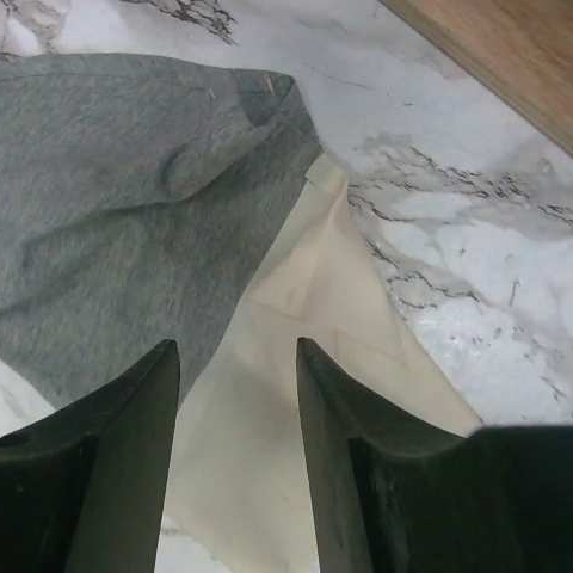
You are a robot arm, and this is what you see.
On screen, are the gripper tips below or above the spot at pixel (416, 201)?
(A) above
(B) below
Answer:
(B) below
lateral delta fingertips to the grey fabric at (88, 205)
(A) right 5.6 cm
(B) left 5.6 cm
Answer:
(B) left 5.6 cm
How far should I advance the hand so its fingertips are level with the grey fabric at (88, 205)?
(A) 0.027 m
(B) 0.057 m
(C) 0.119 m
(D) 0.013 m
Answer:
(B) 0.057 m
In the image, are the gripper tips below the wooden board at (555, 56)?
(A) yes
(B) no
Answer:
(A) yes
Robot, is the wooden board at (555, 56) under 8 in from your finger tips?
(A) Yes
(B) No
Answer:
(A) Yes
